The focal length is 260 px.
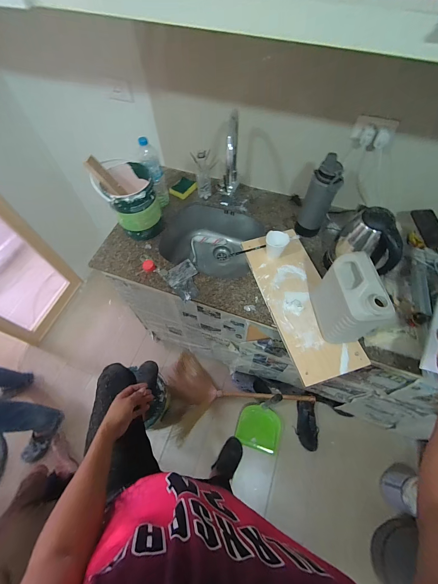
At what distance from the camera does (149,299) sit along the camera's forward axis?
1.135m

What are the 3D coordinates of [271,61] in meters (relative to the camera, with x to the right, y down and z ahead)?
(0.169, -0.742, 0.822)

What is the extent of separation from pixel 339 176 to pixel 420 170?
85.7 centimetres

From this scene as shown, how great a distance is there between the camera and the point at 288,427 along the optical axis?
58.04 inches

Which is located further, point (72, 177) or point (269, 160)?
point (72, 177)

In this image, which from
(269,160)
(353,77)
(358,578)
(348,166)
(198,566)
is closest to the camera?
(198,566)

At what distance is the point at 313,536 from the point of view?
1281 mm

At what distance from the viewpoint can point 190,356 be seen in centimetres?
167.6

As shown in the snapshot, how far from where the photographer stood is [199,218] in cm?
116.0

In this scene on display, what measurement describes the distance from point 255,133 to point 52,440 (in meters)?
1.890

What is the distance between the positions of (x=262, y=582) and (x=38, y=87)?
1.801 metres

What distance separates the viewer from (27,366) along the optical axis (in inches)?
67.21

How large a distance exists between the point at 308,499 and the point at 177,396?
887 mm

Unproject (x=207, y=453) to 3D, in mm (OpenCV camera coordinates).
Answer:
(-68, 927, 1460)

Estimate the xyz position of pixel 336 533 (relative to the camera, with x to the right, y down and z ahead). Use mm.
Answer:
(595, 1222, 1289)

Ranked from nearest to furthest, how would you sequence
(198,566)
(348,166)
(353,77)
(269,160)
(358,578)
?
(198,566) < (353,77) < (348,166) < (269,160) < (358,578)

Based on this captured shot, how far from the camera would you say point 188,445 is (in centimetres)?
147.4

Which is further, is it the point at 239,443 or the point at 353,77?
the point at 239,443

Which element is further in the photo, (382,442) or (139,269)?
(382,442)

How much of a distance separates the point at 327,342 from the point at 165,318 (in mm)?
772

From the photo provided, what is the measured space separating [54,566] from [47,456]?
4.769 ft

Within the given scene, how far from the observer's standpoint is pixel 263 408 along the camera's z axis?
4.846ft

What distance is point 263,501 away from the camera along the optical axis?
133.7 centimetres
